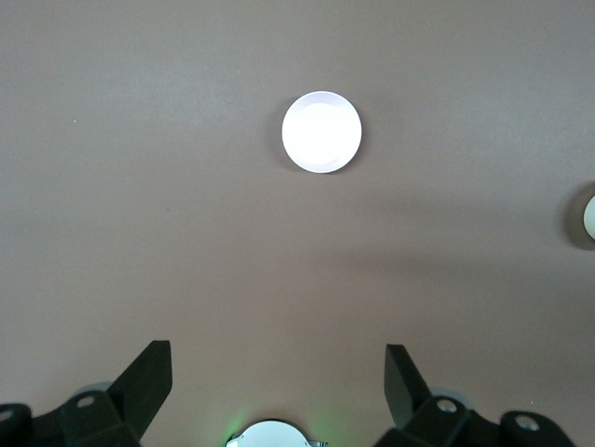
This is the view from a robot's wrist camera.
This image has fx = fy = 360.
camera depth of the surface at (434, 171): 598mm
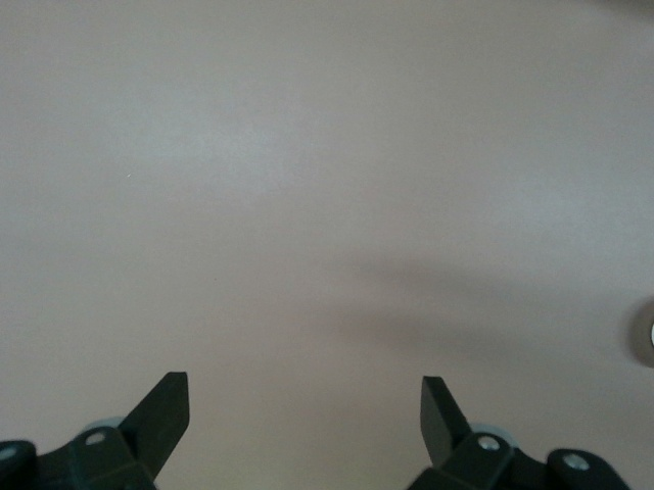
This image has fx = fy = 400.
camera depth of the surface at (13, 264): 634mm
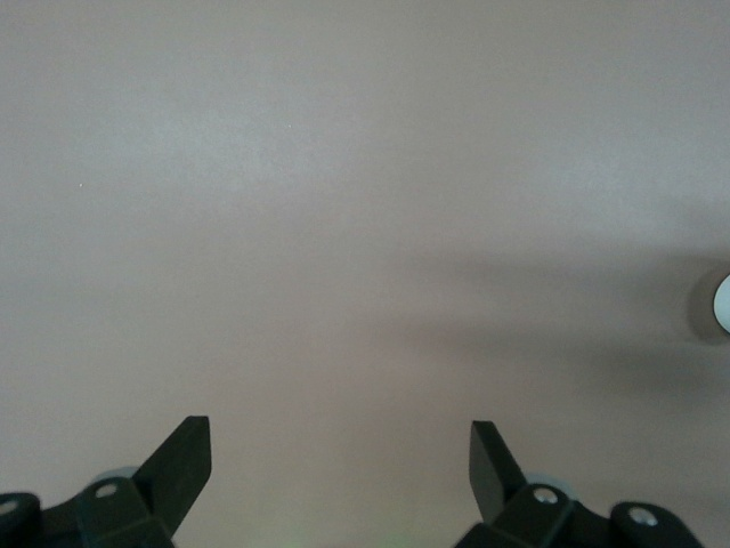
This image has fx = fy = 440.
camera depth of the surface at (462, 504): 651mm
